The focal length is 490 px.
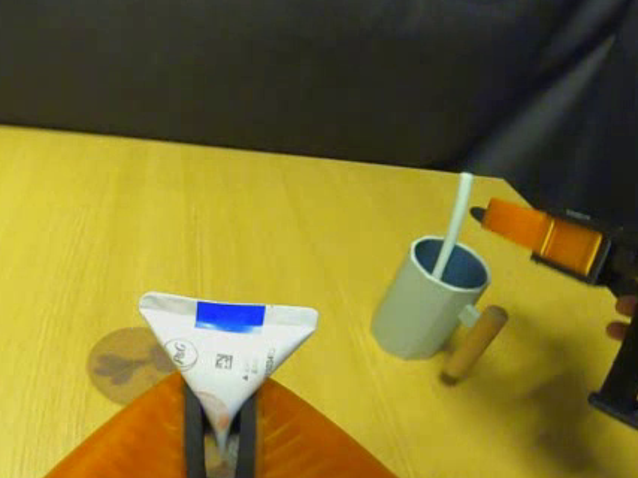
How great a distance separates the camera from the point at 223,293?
430 mm

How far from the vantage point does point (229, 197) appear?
0.57 meters

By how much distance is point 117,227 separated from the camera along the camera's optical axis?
45.6 cm

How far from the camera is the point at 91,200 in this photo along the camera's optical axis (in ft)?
1.57

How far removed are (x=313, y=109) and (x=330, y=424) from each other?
59.2 cm

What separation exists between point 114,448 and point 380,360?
33.9 cm

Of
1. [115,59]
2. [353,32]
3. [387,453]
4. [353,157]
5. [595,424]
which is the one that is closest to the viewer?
[387,453]

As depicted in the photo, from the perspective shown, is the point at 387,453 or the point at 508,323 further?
the point at 508,323

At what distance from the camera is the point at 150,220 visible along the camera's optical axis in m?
0.48

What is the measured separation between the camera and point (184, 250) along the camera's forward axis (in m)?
0.46

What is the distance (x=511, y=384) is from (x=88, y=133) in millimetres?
624

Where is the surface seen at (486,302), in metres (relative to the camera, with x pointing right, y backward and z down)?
(0.201, -0.545, 0.089)

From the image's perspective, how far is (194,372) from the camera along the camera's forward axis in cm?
12.6

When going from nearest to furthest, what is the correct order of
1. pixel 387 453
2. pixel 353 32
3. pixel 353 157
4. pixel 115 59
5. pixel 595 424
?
1. pixel 387 453
2. pixel 595 424
3. pixel 115 59
4. pixel 353 32
5. pixel 353 157

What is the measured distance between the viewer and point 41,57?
0.48 m

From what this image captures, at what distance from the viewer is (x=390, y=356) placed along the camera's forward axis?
0.42 metres

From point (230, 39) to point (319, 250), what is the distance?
0.31m

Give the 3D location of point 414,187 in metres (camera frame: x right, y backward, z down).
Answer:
(0.150, -0.728, -0.087)

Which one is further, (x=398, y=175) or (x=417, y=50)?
(x=398, y=175)

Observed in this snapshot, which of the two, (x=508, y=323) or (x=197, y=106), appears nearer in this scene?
(x=508, y=323)

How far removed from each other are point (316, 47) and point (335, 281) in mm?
343

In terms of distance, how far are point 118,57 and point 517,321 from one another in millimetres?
607

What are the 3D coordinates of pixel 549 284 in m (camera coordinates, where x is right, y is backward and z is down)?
(0.330, -0.626, 0.081)
